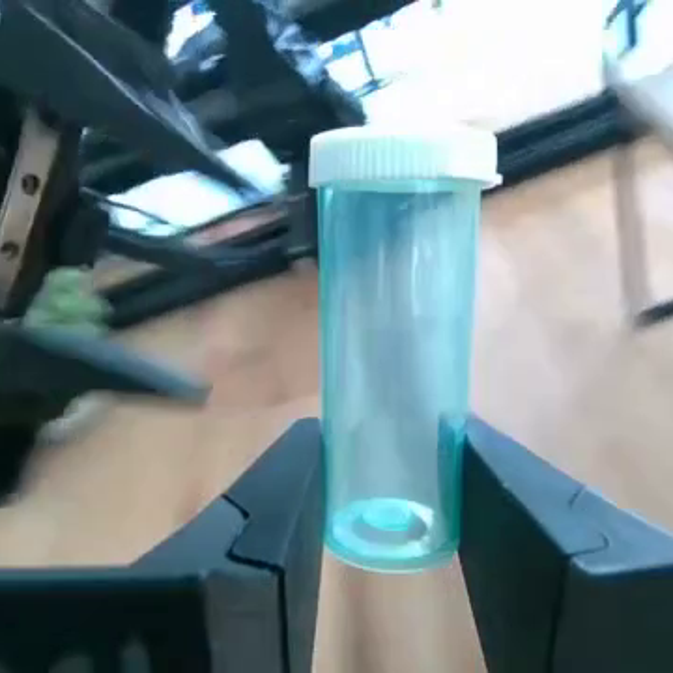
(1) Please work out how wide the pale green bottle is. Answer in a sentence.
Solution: The real width of the pale green bottle is roughly 0.023 m.
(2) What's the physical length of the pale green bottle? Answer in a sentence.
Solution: The actual length of the pale green bottle is close to 0.065 m.
